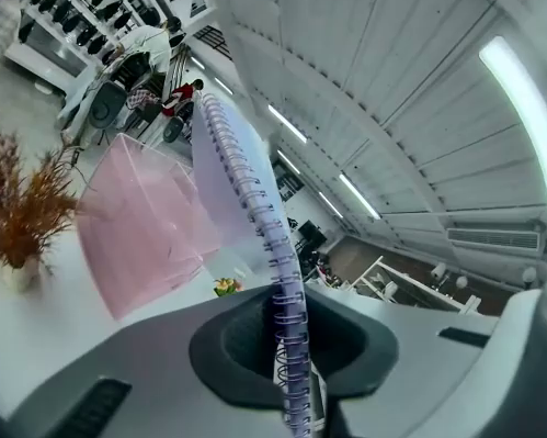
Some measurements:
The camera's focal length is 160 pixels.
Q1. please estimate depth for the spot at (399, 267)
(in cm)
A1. 295.5 cm

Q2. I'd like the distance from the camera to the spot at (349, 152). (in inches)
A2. 110.0 in

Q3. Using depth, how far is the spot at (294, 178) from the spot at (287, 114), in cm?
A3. 212.8 cm

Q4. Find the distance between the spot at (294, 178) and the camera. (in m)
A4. 5.351 m

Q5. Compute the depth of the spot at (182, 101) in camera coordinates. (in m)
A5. 2.079 m

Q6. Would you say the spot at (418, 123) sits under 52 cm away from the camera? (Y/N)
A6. N

